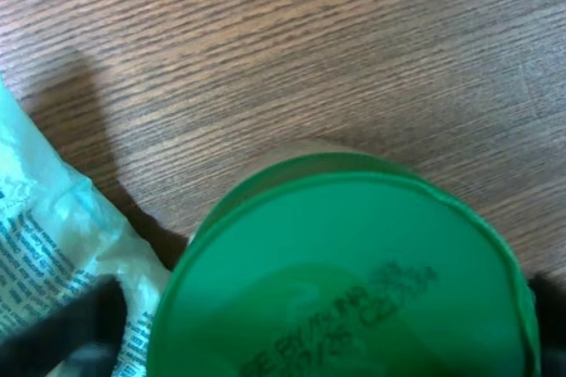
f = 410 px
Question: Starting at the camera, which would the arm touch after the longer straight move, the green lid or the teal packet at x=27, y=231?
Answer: the teal packet

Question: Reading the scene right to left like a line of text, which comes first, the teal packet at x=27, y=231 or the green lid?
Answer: the green lid

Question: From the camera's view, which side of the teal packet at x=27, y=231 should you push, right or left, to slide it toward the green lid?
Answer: left

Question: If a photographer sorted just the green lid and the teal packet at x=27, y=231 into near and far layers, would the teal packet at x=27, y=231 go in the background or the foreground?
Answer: the background

